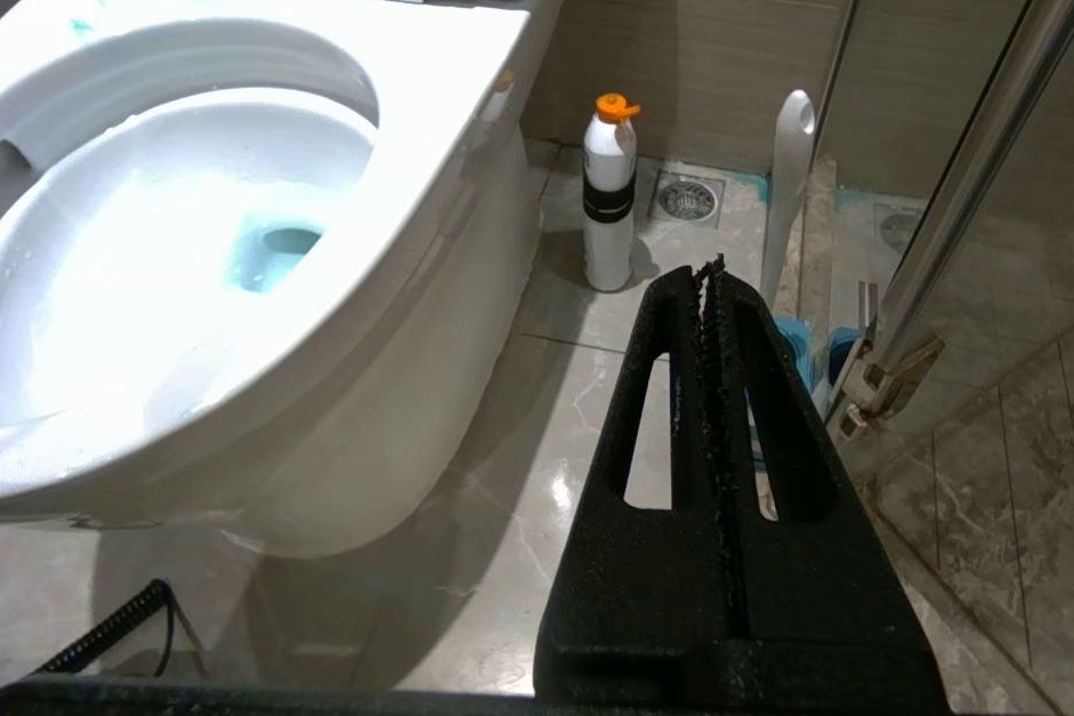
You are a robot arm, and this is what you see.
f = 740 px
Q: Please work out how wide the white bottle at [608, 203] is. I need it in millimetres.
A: 60 mm.
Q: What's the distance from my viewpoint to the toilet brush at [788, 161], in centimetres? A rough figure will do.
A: 52 cm.
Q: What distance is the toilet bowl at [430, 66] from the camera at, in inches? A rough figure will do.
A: 22 in.
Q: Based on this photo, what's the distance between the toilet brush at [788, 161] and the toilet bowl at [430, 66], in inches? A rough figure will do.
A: 11 in.
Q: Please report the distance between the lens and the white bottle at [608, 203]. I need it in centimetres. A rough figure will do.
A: 82 cm.
